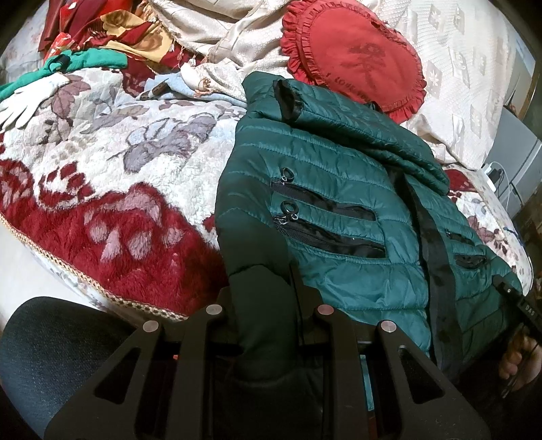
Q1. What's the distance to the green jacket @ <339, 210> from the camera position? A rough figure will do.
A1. 16 centimeters.

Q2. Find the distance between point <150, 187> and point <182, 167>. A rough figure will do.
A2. 4 centimeters.

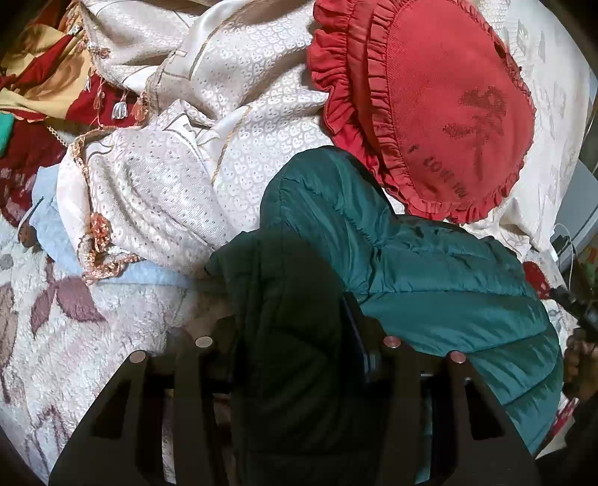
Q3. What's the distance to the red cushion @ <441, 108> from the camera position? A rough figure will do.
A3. 17 centimeters.

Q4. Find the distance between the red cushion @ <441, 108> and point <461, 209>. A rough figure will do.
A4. 16 centimeters.

